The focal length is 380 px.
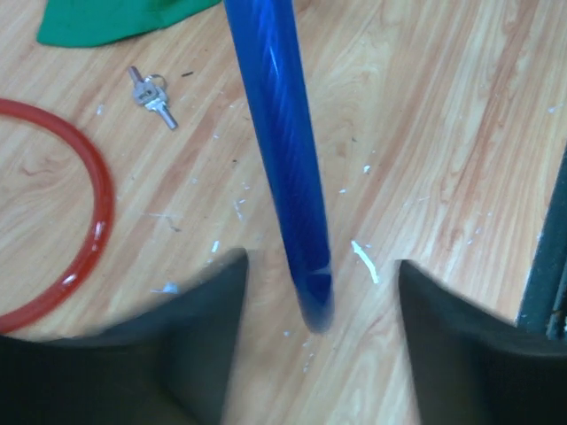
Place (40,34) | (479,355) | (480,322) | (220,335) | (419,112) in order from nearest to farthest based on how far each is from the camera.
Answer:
1. (479,355)
2. (480,322)
3. (220,335)
4. (419,112)
5. (40,34)

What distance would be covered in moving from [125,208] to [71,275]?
57mm

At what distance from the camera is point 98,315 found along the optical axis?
270mm

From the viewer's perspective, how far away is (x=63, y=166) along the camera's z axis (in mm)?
309

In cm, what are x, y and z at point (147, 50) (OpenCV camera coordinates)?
(-11.5, -13.8, 34.0)

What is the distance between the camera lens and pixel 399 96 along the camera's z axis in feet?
1.006

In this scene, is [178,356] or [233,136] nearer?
[178,356]

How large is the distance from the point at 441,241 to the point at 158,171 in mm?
217

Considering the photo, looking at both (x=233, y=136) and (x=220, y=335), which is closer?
(x=220, y=335)

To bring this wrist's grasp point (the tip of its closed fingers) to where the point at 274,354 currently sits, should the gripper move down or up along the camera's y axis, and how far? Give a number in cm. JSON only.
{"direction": "down", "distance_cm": 7.3}

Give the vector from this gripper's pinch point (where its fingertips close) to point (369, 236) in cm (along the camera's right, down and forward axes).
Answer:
(4.7, -0.3, 12.3)

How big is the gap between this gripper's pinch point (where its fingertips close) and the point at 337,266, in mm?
121

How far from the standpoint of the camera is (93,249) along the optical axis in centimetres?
27.9

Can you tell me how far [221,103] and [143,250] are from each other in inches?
5.11

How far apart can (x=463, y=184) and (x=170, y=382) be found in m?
0.263

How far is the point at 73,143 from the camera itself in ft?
1.000

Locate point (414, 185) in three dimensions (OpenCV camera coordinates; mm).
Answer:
(99, -20, 280)

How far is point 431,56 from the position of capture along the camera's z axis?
0.317m

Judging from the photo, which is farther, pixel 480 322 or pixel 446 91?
pixel 446 91

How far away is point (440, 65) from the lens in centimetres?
31.3

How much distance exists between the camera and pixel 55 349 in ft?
0.147

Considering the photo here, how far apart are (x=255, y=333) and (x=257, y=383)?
31mm

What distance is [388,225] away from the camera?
0.893 ft

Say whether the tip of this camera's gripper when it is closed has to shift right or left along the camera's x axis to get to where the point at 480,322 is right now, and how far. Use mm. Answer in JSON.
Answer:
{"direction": "right", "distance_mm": 29}

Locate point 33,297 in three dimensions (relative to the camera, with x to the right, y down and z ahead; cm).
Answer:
(-16.9, 5.8, 27.8)

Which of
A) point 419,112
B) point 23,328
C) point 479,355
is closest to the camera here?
point 479,355

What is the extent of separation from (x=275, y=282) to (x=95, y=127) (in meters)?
0.190
